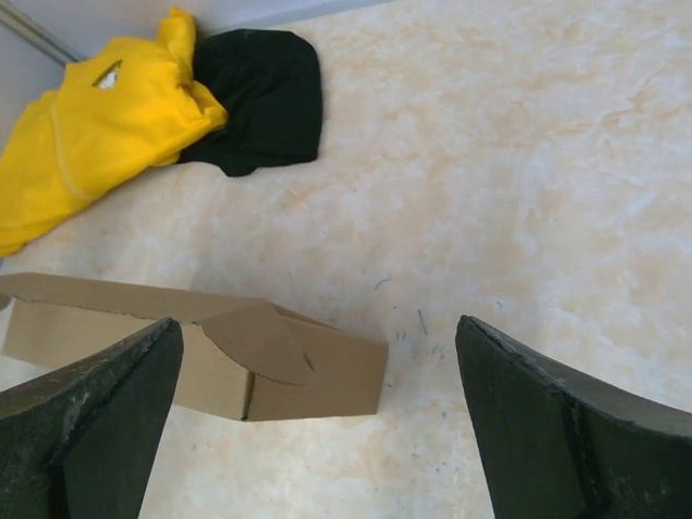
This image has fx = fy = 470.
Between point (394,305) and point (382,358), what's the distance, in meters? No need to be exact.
The distance is about 0.05 m.

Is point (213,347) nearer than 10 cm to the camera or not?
No

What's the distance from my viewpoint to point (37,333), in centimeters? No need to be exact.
Estimated at 35 cm.

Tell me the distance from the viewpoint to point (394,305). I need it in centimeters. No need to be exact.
The depth is 43 cm.

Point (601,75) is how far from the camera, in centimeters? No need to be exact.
Its depth is about 41 cm.

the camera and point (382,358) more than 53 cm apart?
No

